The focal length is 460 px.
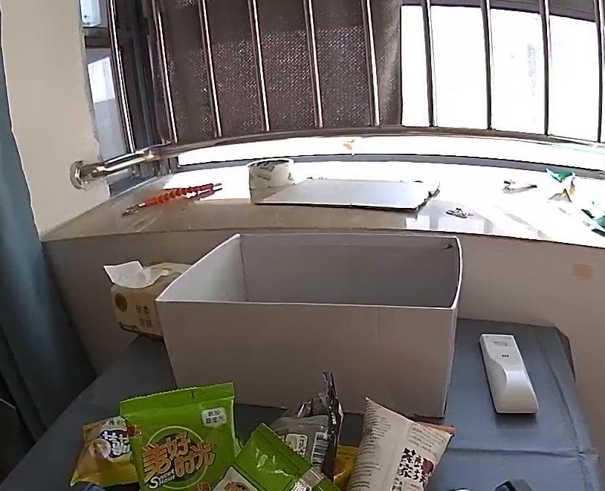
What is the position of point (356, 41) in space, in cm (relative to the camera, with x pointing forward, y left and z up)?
(94.2, -11.7, 45.9)

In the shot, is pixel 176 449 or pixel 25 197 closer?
pixel 176 449

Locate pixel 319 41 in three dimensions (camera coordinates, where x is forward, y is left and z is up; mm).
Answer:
(962, -39, 465)

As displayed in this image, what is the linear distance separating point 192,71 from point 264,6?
24.2 centimetres

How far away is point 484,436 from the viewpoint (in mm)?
374

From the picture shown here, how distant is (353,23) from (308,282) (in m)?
0.64

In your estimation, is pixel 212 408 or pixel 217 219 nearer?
pixel 212 408

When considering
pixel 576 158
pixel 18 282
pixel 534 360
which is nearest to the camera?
pixel 534 360

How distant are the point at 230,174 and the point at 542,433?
0.93 meters

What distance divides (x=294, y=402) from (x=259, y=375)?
4.5 cm

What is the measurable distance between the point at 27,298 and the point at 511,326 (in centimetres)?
76.8

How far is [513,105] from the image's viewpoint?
886mm

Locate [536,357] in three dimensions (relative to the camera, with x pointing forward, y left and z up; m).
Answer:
(0.487, -0.284, -0.122)

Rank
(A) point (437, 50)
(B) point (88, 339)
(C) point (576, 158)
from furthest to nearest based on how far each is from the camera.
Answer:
(C) point (576, 158), (A) point (437, 50), (B) point (88, 339)

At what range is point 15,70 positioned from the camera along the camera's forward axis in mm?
727

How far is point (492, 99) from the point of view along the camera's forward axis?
0.89m

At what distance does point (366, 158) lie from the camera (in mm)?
1085

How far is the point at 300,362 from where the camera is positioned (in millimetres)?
416

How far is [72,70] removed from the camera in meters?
0.90

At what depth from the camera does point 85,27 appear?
3.102 ft

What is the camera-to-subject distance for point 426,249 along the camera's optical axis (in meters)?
0.56

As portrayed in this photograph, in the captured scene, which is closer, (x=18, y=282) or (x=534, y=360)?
(x=534, y=360)

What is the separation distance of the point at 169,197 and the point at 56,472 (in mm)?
642
